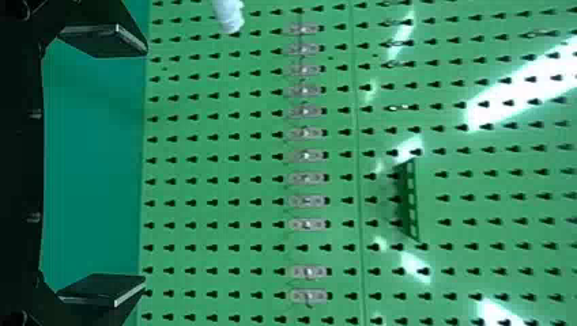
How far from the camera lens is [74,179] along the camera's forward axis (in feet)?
1.690

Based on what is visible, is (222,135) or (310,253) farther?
(222,135)

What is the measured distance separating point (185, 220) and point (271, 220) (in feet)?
0.642

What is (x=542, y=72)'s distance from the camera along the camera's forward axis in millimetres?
619

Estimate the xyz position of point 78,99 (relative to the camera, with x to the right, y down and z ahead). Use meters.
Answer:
(-0.383, -0.120, 0.526)

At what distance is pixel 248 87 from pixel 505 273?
2.212 ft

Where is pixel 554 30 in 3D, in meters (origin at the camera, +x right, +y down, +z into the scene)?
(0.568, -0.291, 0.625)

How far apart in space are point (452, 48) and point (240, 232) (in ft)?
2.038

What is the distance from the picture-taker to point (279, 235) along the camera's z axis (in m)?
0.637

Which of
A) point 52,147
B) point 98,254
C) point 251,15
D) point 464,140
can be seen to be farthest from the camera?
point 251,15

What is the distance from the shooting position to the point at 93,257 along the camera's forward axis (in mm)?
552

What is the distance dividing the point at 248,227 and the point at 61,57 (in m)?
0.462

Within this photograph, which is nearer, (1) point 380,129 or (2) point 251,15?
(1) point 380,129

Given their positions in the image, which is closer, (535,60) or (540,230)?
(540,230)

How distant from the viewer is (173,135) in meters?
0.686

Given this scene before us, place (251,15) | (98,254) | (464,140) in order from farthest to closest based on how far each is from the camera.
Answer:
1. (251,15)
2. (464,140)
3. (98,254)

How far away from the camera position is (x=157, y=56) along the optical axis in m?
0.712

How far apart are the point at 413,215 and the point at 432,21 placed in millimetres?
447

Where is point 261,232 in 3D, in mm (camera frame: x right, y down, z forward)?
(-61, 147, 642)

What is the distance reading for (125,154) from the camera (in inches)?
25.26

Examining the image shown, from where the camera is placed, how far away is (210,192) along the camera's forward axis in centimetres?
66.3

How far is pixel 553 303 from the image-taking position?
0.569 metres

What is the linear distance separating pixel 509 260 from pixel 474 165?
7.96 inches
